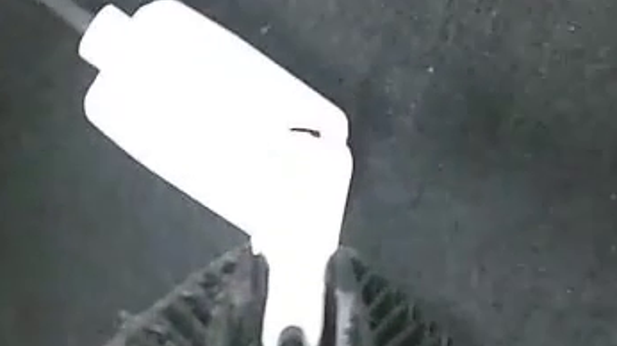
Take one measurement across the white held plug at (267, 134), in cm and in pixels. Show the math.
True size ≈ 3.5 cm
Endpoints: (190, 194), (320, 95)
Size in pixels = sqrt((320 - 190)^2 + (194 - 95)^2) = 163 px
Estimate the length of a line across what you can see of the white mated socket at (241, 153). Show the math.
True size ≈ 3.6 cm
Endpoints: (187, 195), (319, 95)
Size in pixels = sqrt((319 - 187)^2 + (195 - 95)^2) = 166 px
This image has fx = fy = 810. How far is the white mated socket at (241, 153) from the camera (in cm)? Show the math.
Distance = focal length * true size / size in pixels = 810 * 3.6 / 166 = 17.6 cm
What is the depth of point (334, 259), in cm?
13.1
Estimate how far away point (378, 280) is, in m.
0.124
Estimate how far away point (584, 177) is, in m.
0.179
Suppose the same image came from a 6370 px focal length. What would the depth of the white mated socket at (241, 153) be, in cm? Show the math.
Distance = focal length * true size / size in pixels = 6370 * 3.6 / 166 = 138.1 cm
